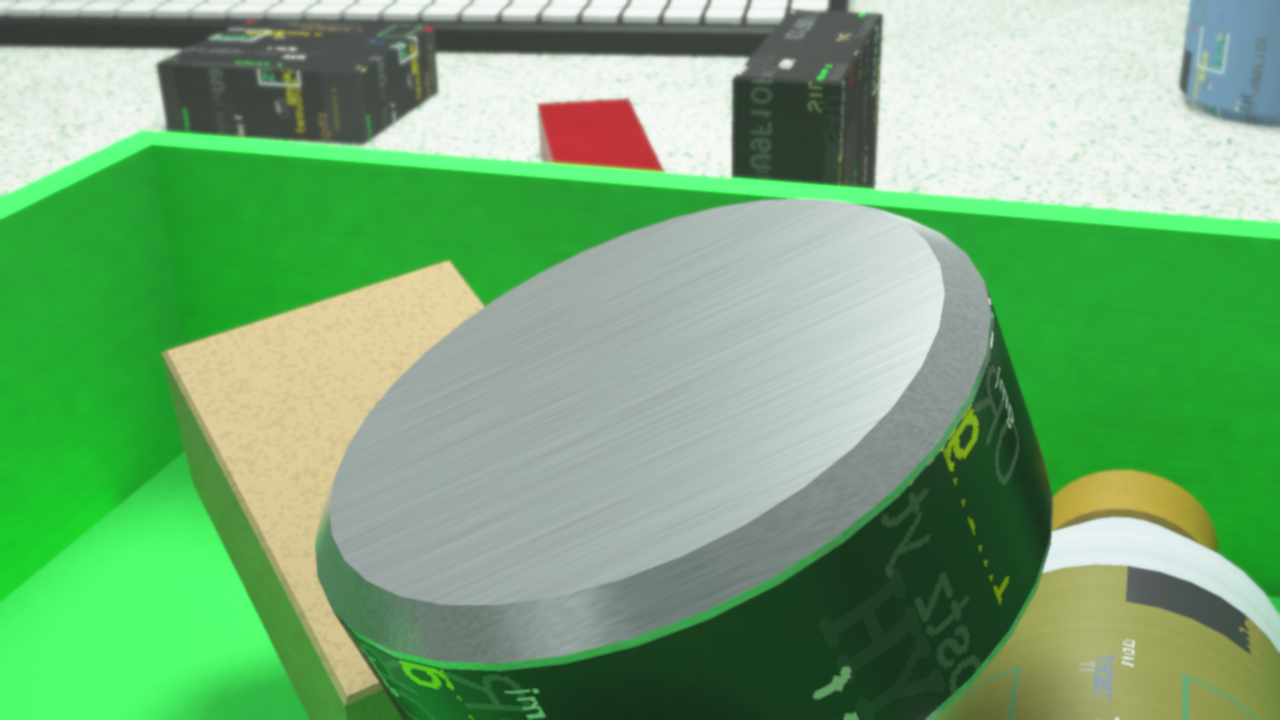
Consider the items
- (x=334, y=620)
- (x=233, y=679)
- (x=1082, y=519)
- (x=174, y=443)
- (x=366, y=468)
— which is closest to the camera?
(x=366, y=468)

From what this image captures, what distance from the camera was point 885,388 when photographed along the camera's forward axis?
6.04 inches

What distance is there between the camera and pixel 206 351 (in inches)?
9.81

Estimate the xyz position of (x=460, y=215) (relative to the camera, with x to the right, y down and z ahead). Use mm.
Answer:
(-37, -30, 308)

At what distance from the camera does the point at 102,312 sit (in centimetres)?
31.5

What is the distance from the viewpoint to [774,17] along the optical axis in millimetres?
682

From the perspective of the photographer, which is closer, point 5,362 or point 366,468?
point 366,468

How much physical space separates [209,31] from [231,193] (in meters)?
0.42

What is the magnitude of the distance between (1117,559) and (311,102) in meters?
0.43

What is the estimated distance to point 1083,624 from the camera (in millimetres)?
198

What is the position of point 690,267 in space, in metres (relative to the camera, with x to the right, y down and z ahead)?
(0.007, -0.012, 0.194)

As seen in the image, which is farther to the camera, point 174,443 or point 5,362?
point 174,443

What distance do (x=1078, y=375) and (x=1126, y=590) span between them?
0.08 m

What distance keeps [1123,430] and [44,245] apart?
0.21 metres

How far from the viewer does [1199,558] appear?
214 mm

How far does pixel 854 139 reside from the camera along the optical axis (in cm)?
40.2

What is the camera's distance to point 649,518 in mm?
151

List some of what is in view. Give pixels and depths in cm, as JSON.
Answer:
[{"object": "can", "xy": [700, 484], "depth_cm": 15.2}]
